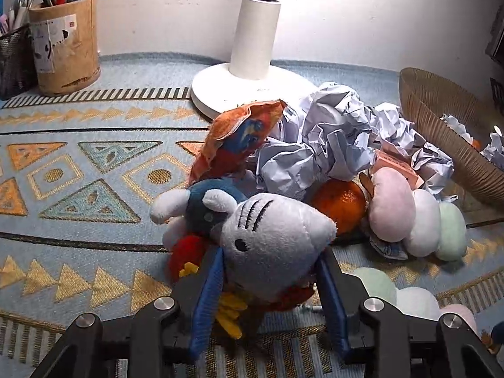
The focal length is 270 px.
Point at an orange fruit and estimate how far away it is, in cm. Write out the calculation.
Pixel: (339, 204)
Edge pixels: (325, 182), (359, 224)
Size in the image = √((359 - 325)² + (224 - 182)²) = 54 px
True size ≈ 3.7 cm
Distance = focal length · true size / size in the image = 270 · 3.7 / 54 = 18.5 cm
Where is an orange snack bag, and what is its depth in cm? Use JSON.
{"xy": [240, 140], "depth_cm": 15.6}
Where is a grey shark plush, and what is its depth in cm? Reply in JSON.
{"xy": [270, 241], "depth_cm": 10.6}
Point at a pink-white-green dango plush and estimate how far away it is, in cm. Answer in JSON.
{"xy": [420, 218], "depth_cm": 17.4}
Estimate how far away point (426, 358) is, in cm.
6.1
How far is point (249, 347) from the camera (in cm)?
12.8
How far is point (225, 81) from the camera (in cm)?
29.8
